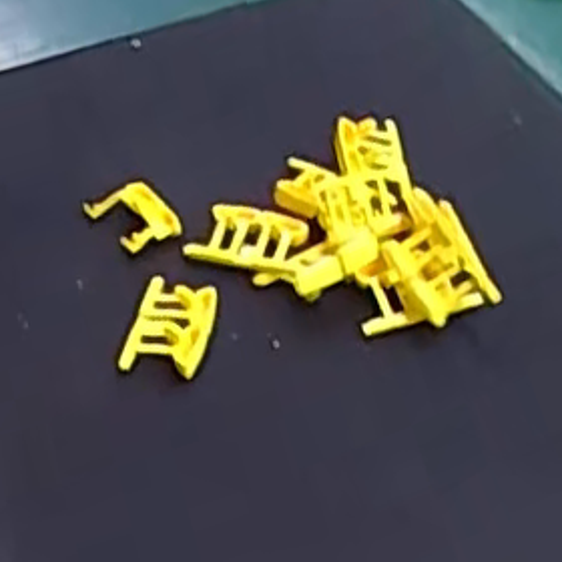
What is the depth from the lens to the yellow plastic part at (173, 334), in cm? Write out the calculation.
Opposite edges: (156, 275), (127, 373)
Real size across the line of sight ≈ 3.6 cm
Size in pixels = sqrt((156 - 127)^2 + (373 - 275)^2) = 102 px
Focal length ≈ 1160 px
Distance from the camera = focal length * real size / size in pixels = 1160 * 3.6 / 102 = 40.9 cm
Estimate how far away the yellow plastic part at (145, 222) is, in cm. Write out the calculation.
Opposite edges: (82, 206), (182, 231)
Real size across the line of sight ≈ 3.9 cm
Size in pixels = sqrt((182 - 82)^2 + (231 - 206)^2) = 103 px
Distance from the camera = focal length * real size / size in pixels = 1160 * 3.9 / 103 = 43.9 cm
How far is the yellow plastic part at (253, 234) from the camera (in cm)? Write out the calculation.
Opposite edges: (182, 251), (309, 227)
Real size across the line of sight ≈ 4.8 cm
Size in pixels = sqrt((309 - 182)^2 + (251 - 227)^2) = 129 px
Distance from the camera = focal length * real size / size in pixels = 1160 * 4.8 / 129 = 43.2 cm
